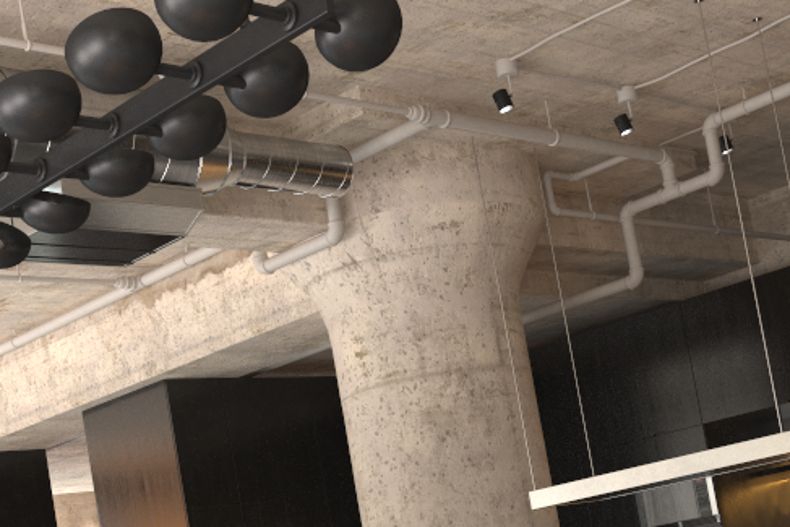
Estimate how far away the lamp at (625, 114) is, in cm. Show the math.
Edges: (628, 84), (623, 137)
Actual span ~ 28.0 cm
Apparent span = sqrt((628 - 623)**2 + (137 - 84)**2) = 53 px
Focal length ~ 1440 px
Depth = focal length * actual span / apparent span = 1440 * 28.0 / 53 = 760.8 cm
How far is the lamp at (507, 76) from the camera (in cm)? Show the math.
Edges: (507, 57), (503, 114)
Actual span ~ 27.0 cm
Apparent span = sqrt((507 - 503)**2 + (114 - 57)**2) = 57 px
Depth = focal length * actual span / apparent span = 1440 * 27.0 / 57 = 682.1 cm
